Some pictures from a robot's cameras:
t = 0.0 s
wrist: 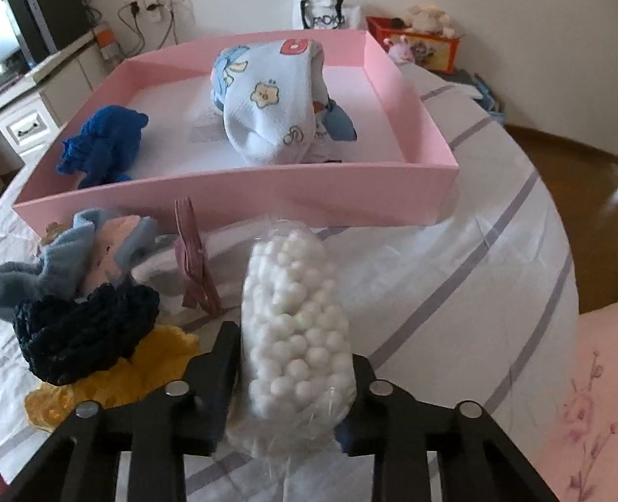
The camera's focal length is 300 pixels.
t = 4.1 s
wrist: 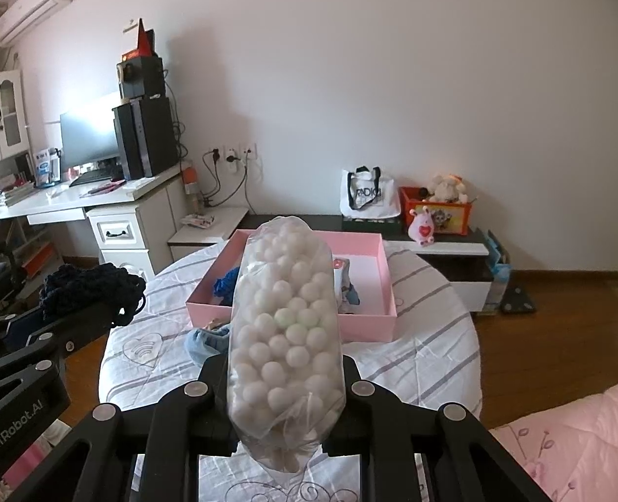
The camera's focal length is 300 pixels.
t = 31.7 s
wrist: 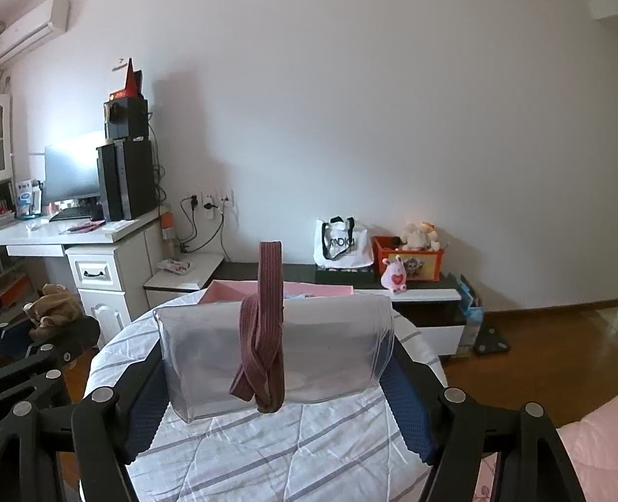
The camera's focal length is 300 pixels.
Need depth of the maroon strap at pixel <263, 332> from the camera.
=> Approx. 81 mm.
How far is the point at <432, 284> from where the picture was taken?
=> Approx. 1471 mm.
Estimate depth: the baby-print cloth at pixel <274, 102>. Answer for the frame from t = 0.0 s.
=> Approx. 136 mm.
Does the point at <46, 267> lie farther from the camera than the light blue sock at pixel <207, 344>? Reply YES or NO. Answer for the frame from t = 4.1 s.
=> YES.
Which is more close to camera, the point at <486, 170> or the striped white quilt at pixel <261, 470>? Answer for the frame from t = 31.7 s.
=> The striped white quilt at pixel <261, 470>.
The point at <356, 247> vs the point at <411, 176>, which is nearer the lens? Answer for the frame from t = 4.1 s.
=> The point at <356, 247>.
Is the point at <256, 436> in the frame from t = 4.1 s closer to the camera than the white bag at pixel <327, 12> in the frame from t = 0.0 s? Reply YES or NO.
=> YES.
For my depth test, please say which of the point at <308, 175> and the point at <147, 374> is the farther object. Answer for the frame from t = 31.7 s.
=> The point at <308, 175>.
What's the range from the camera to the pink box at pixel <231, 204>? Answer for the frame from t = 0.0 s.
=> Approx. 153 mm.
